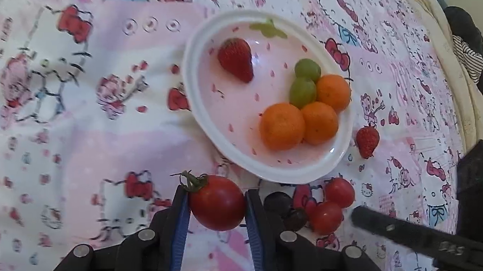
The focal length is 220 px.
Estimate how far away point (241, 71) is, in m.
0.207
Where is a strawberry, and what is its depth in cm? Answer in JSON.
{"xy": [367, 140], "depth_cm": 21.5}
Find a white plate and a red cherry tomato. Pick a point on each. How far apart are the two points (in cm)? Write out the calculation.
White plate: pixel (196, 95), depth ≈ 17.6 cm
Red cherry tomato: pixel (217, 207), depth ≈ 10.7 cm
Difference in the image plane ≈ 7.1 cm
Depth difference = 17.6 - 10.7 = 6.9 cm
Distance = √(difference in the image plane² + depth difference²) = √(7.1² + 6.9²) = 9.9 cm
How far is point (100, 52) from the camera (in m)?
0.173
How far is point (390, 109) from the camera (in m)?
0.262
